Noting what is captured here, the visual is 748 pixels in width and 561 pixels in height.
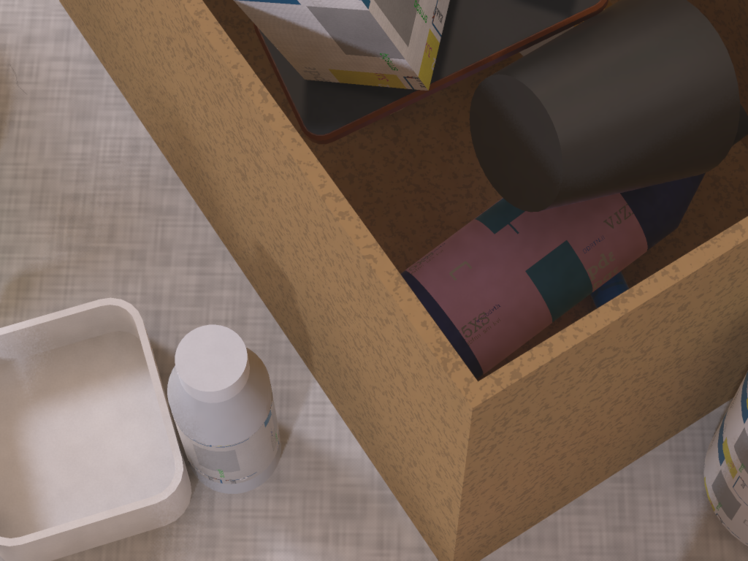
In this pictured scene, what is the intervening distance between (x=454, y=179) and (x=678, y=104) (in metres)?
0.19

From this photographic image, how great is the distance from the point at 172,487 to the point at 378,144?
217 millimetres

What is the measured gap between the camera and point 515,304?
74.5 centimetres

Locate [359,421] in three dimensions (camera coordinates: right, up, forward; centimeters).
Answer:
(-0.7, -6.5, 75.4)

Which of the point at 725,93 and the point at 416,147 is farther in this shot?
the point at 416,147

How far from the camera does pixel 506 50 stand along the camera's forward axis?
2.297ft

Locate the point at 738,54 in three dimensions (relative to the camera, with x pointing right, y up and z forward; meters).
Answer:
(0.178, 0.110, 0.807)

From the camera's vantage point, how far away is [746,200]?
836mm

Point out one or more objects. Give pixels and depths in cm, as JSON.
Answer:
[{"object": "bottle", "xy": [224, 410], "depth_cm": 69.4}]

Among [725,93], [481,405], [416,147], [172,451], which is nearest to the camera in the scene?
[481,405]

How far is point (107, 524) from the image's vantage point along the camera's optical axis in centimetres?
74.3

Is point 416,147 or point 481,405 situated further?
point 416,147

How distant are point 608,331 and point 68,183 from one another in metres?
0.37

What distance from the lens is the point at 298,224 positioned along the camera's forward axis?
0.65 m

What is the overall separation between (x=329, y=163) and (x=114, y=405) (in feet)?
0.55

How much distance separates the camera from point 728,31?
2.636ft

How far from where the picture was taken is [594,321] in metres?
0.57

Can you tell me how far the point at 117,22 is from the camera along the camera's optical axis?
773mm
